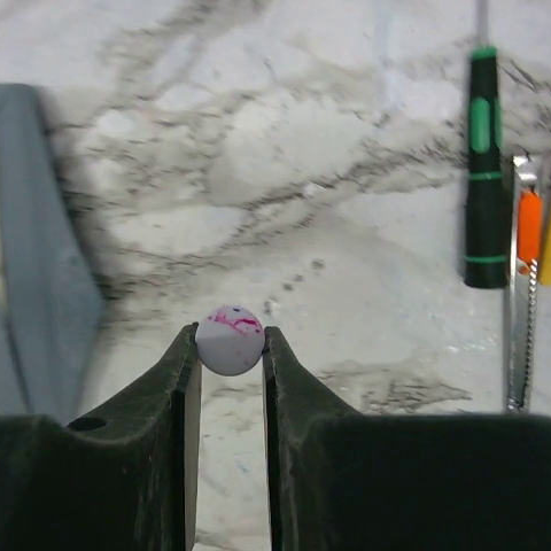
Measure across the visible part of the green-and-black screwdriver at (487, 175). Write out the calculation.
True size ~ 9.9 cm
Opposite edges: (486, 288), (490, 46)
Size in pixels = sqrt((490 - 486)**2 + (288 - 46)**2) = 242 px
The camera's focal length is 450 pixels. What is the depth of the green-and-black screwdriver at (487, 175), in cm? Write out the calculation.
Distance from the camera = focal length * true size / size in pixels = 450 * 9.9 / 242 = 18.4 cm
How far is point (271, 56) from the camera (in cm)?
20.4
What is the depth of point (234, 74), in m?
0.21
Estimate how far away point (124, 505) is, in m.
0.06
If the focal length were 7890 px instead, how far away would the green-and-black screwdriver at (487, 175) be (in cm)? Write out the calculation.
Distance from the camera = focal length * true size / size in pixels = 7890 * 9.9 / 242 = 322.8 cm
